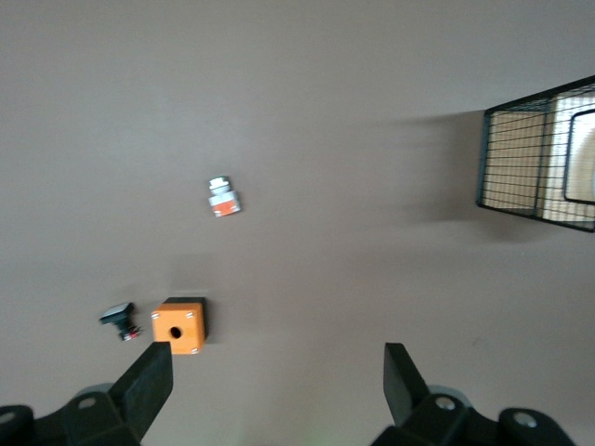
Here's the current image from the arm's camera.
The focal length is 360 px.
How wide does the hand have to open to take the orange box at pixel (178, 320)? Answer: 8.4 cm
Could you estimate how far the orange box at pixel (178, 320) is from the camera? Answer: 58.9 cm
